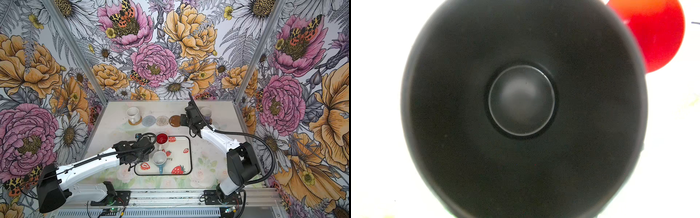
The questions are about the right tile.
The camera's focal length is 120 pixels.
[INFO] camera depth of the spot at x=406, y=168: 0.197 metres
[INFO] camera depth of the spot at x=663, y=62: 0.118 metres
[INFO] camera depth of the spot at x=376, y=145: 0.195 metres
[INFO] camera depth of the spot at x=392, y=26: 0.189 metres
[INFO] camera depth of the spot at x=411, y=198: 0.199 metres
